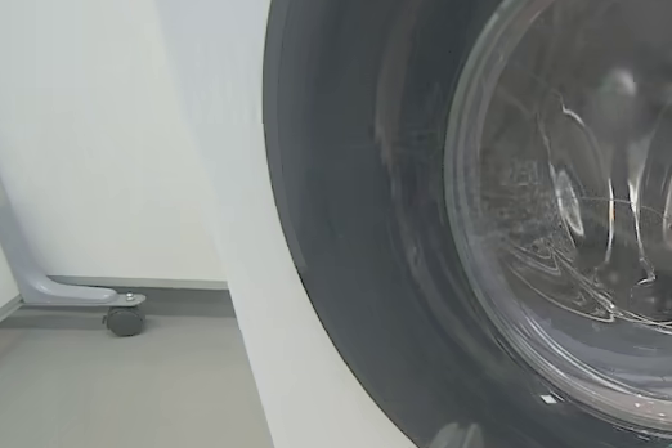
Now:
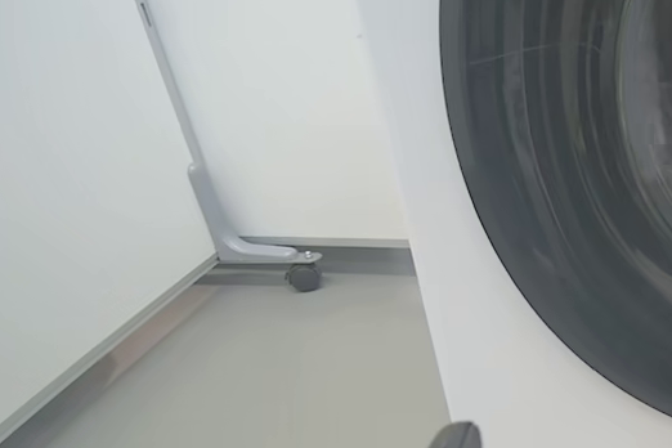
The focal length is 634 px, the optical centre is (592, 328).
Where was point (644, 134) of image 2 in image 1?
[487, 201]
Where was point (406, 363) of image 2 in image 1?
[246, 413]
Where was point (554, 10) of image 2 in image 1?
[392, 83]
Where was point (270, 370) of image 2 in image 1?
[86, 426]
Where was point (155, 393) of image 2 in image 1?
out of view
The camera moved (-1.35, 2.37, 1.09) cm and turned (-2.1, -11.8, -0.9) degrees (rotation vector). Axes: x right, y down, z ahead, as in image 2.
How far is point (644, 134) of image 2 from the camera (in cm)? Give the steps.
Match in image 1: (487, 201)
Lens distortion: small
With the camera's turn undone = (487, 201) rotated by (2.1, 11.8, 0.9) degrees = (620, 178)
Disparity in y = 178 - 134 = 44 px
Pixels from centre = 178 - 328 = -150 px
Depth = (focal length * move down - pixels from centre * move ahead) / disparity = (634 * 2.37 - (-150) * 1.09) / 44 = (1502.58 - (-163.5)) / 44 = 1666.08 / 44 = 37.9 cm
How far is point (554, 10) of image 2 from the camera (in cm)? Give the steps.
Match in image 1: (392, 83)
Lens distortion: small
With the camera's turn undone = (392, 83) rotated by (2.1, 11.8, 0.9) degrees = (531, 65)
Disparity in y = 65 - 10 = 55 px
Pixels from centre = 65 - 328 = -263 px
Depth = (focal length * move down - pixels from centre * move ahead) / disparity = (634 * 2.37 - (-263) * 1.09) / 55 = (1502.58 - (-286.67)) / 55 = 1789.25 / 55 = 32.5 cm
